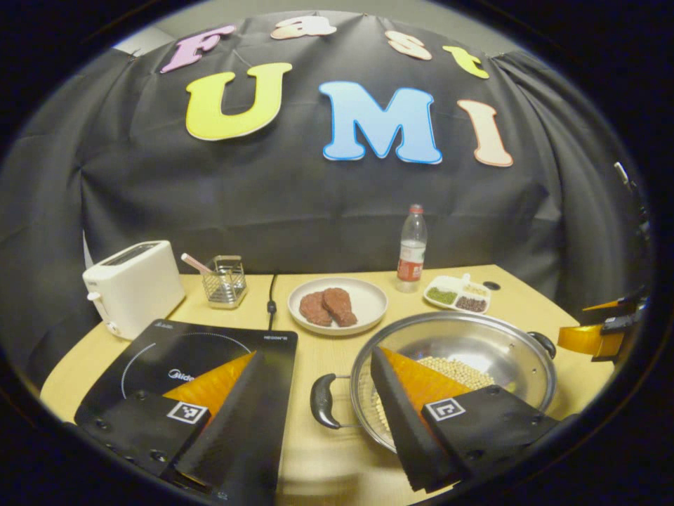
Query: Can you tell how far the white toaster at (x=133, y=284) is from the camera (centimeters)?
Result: 29.8
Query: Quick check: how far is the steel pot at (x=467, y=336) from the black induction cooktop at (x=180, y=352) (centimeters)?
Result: 45.6
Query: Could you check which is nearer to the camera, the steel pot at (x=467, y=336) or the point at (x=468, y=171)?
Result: steel pot at (x=467, y=336)
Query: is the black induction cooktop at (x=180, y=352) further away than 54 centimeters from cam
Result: no
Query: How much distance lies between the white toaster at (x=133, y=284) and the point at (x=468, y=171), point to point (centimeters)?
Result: 97.9
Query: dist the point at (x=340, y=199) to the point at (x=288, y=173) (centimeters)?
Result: 17.2
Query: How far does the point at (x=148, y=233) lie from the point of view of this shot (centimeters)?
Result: 56.0
